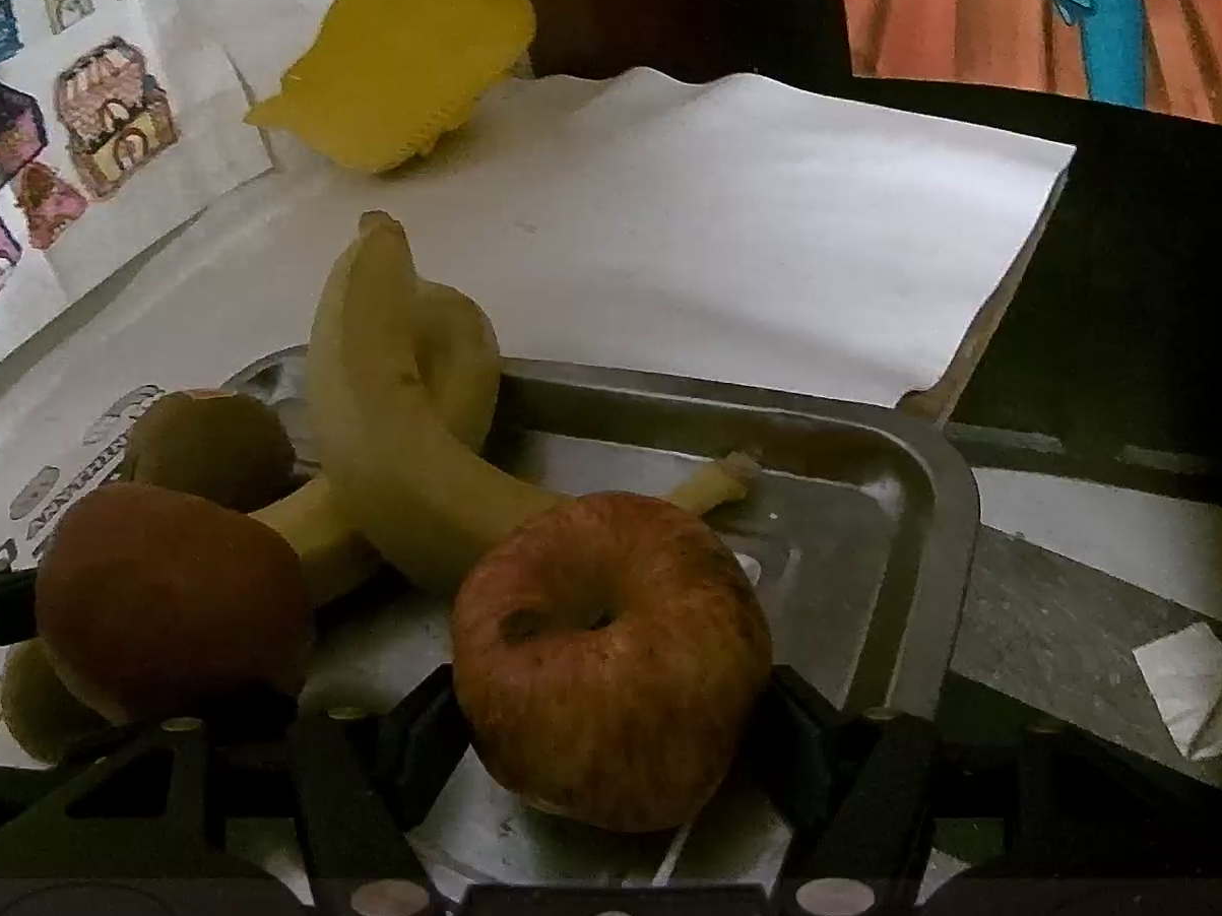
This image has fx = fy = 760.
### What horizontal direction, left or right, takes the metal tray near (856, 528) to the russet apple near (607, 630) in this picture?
left

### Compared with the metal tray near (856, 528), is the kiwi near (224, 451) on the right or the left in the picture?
left

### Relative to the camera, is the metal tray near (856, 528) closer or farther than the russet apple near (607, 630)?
farther

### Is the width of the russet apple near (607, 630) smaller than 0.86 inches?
nope

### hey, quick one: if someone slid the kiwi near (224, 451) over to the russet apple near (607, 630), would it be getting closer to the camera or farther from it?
closer

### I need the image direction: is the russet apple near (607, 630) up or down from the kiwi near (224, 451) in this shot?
down

